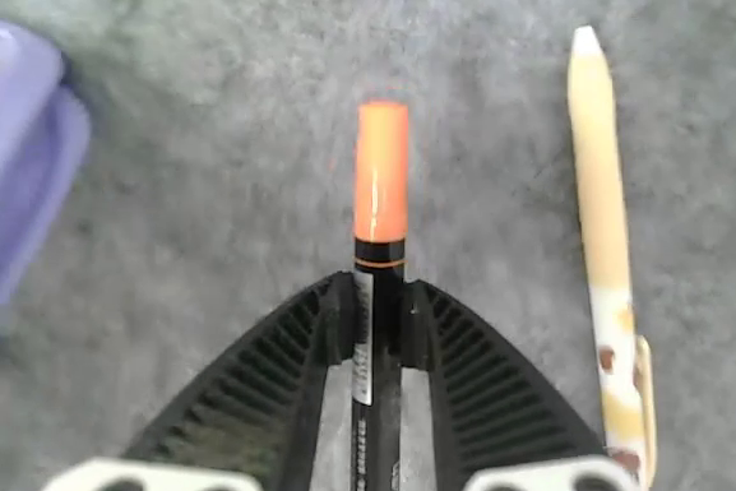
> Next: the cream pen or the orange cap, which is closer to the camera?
orange cap
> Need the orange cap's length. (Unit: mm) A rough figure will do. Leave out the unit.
29
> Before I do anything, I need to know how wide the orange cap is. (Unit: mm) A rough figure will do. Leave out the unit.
11
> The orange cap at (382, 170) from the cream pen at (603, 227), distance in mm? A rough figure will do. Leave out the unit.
67
